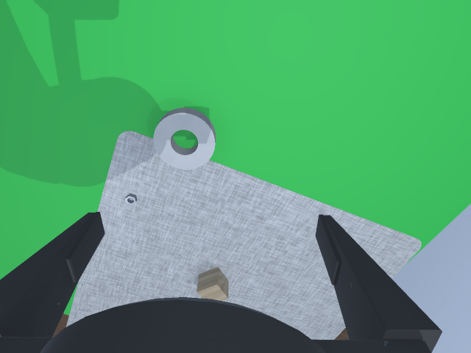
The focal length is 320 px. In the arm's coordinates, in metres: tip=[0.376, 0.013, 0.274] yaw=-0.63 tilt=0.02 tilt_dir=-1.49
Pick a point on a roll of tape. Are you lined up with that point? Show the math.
Roll of tape: pixel (179, 153)
Going straight down, the gripper lands at: (223, 85)
Offset right in the image ~ -0.051 m
Offset up in the image ~ -0.077 m
Image right, in the arm's axes = (cos(yaw), sin(yaw)) = (cos(-0.63), sin(-0.63)) = (0.808, -0.589)
Image up, in the arm's axes = (-sin(yaw), cos(yaw)) = (0.589, 0.808)
Move = offset right * image right + offset up * image up = -0.051 * (0.808, -0.589) + (-0.077) * (0.589, 0.808) = (-0.087, -0.032) m
New position = tip + move = (0.376, 0.013) + (-0.087, -0.032) = (0.289, -0.019) m
Length of the move = sqrt((-0.087)**2 + (-0.032)**2) = 0.093 m
Lined up (within 0.02 m)? 0.093 >= 0.02, so no
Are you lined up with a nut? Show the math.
Nut: pixel (129, 201)
Going straight down, the gripper lands at: (223, 85)
Offset right in the image ~ -0.125 m
Offset up in the image ~ -0.156 m
Image right, in the arm's axes = (cos(yaw), sin(yaw)) = (cos(-0.63), sin(-0.63)) = (0.808, -0.589)
Image up, in the arm's axes = (-sin(yaw), cos(yaw)) = (0.589, 0.808)
Move = offset right * image right + offset up * image up = -0.125 * (0.808, -0.589) + (-0.156) * (0.589, 0.808) = (-0.193, -0.052) m
New position = tip + move = (0.376, 0.013) + (-0.193, -0.052) = (0.183, -0.039) m
Length of the move = sqrt((-0.193)**2 + (-0.052)**2) = 0.200 m
Lined up (within 0.02 m)? 0.200 >= 0.02, so no
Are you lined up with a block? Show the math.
Block: pixel (213, 284)
Going straight down, the gripper lands at: (223, 85)
Offset right in the image ~ -0.015 m
Offset up in the image ~ -0.282 m
Image right, in the arm's axes = (cos(yaw), sin(yaw)) = (cos(-0.63), sin(-0.63)) = (0.808, -0.589)
Image up, in the arm's axes = (-sin(yaw), cos(yaw)) = (0.589, 0.808)
Move = offset right * image right + offset up * image up = -0.015 * (0.808, -0.589) + (-0.282) * (0.589, 0.808) = (-0.178, -0.219) m
New position = tip + move = (0.376, 0.013) + (-0.178, -0.219) = (0.198, -0.206) m
Length of the move = sqrt((-0.178)**2 + (-0.219)**2) = 0.282 m
Lined up (within 0.02 m)? 0.282 >= 0.02, so no
